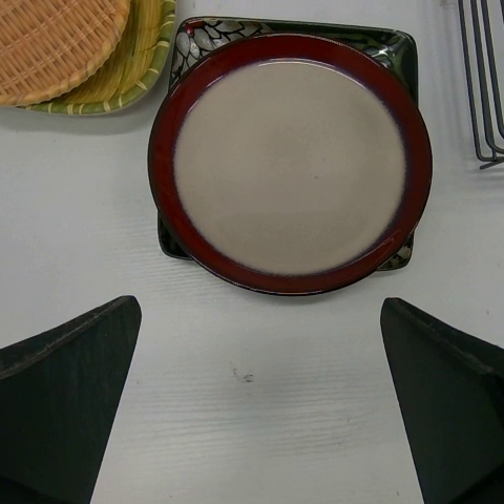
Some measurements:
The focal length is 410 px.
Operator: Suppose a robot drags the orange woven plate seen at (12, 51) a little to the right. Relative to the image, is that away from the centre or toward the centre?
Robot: Toward the centre.
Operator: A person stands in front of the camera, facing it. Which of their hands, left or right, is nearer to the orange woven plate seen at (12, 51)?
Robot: Right.
